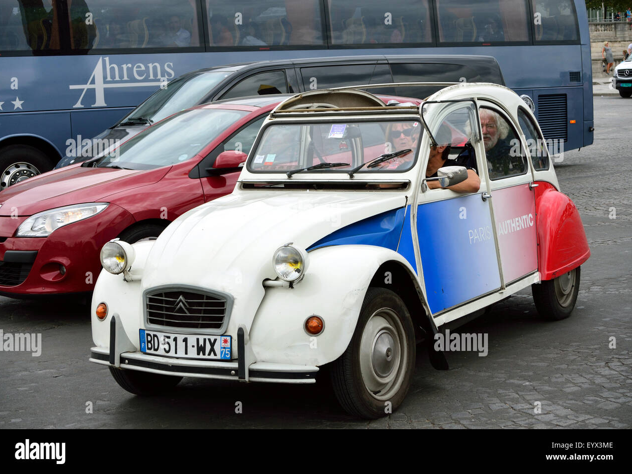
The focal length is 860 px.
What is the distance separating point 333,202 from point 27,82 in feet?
31.3

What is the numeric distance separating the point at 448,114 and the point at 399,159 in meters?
0.57

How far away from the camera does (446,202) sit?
5373 millimetres

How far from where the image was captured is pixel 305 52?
48.3ft

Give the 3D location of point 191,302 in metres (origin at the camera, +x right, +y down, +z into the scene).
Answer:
(-0.65, 0.34, 4.45)

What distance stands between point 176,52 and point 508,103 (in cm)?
850

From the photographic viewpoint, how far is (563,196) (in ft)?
21.9

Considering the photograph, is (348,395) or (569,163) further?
(569,163)

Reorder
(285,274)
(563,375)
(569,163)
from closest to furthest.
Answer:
(285,274) → (563,375) → (569,163)

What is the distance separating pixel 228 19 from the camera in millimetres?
14176

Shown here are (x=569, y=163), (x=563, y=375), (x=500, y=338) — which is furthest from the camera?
(x=569, y=163)

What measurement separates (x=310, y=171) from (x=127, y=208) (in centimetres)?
220

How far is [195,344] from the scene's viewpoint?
4.39 m

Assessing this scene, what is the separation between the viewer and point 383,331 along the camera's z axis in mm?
4645

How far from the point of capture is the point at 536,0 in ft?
56.3

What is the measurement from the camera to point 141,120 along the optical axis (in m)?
10.8

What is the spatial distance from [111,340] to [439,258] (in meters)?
1.98

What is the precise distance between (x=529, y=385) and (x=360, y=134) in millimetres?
1889

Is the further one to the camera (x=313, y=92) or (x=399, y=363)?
(x=313, y=92)

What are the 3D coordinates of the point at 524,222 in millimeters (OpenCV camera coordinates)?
(1510, -109, 6222)

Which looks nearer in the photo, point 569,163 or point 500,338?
point 500,338

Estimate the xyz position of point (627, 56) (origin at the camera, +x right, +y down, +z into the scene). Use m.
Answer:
(15.47, -8.97, 42.63)

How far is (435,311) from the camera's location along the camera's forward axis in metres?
5.10
